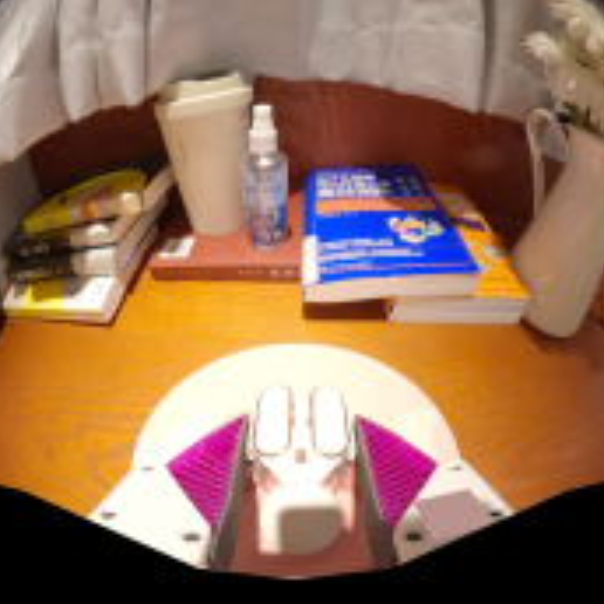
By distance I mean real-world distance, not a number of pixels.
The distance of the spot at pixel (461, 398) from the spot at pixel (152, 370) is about 25.2 cm.
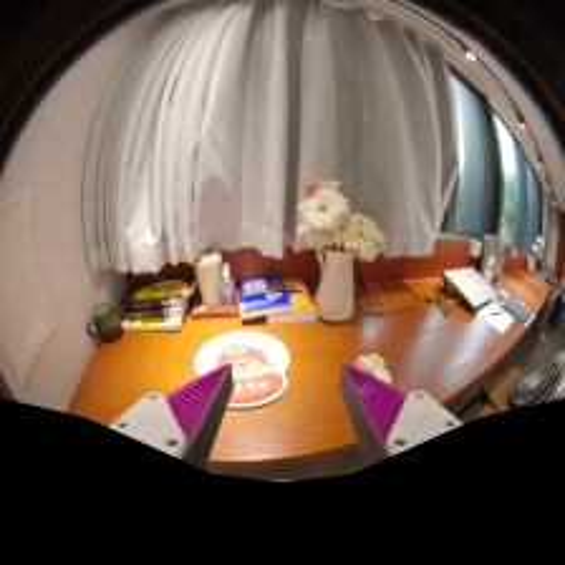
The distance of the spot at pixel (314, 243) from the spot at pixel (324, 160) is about 25.7 cm.
